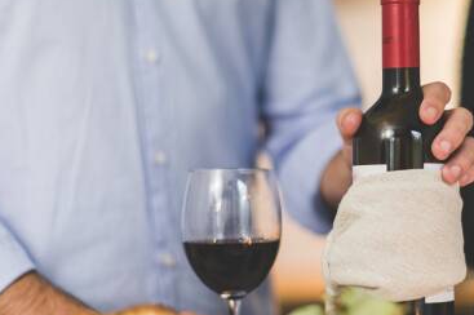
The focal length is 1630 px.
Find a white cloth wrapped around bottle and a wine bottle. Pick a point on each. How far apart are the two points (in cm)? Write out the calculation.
White cloth wrapped around bottle: pixel (397, 236), depth ≈ 118.3 cm
Wine bottle: pixel (404, 134), depth ≈ 127.1 cm
Offset in the image plane ≈ 7.8 cm
Depth offset = 127.1 − 118.3 = 8.8 cm
Distance = √(offset in the image plane² + depth offset²) = √(7.8² + 8.8²) = 11.8 cm
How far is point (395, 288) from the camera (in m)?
1.186
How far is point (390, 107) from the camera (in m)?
1.280
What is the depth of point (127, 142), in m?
1.664
